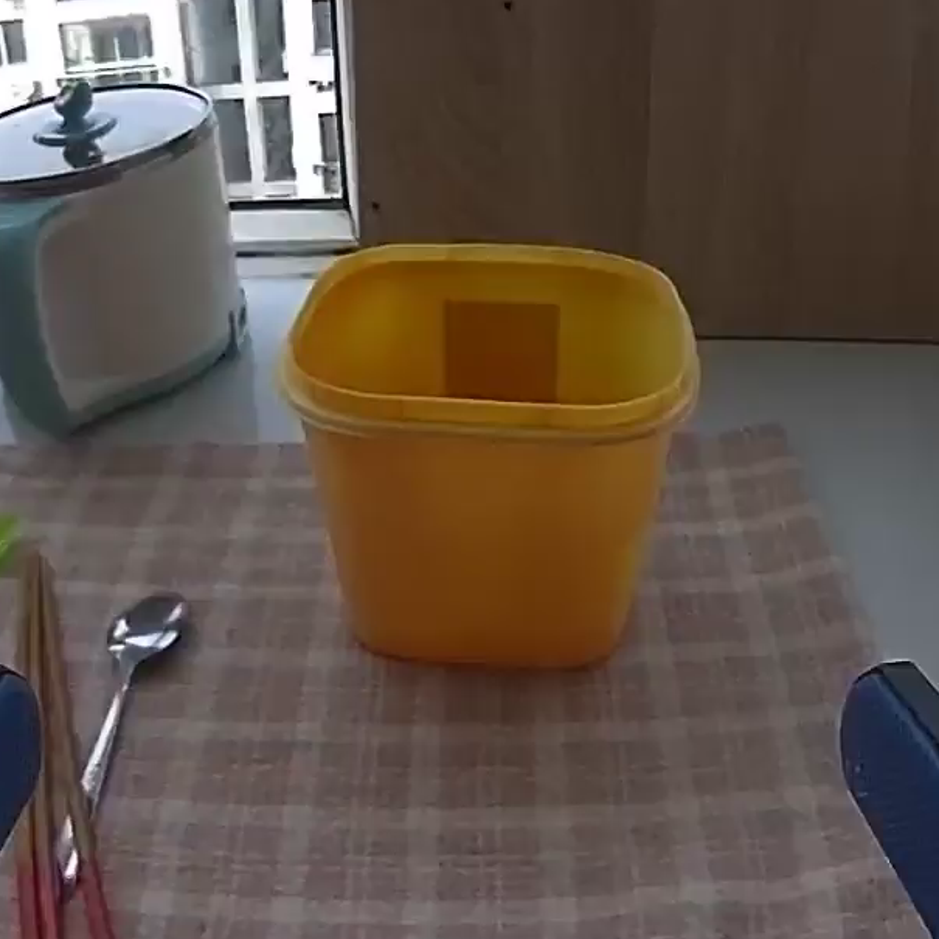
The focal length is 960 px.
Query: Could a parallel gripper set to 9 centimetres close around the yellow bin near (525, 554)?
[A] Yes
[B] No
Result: [B]
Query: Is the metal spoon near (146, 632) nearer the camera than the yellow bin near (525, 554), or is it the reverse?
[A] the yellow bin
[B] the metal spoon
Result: [A]
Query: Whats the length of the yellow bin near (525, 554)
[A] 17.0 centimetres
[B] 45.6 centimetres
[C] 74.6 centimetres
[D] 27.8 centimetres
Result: [A]
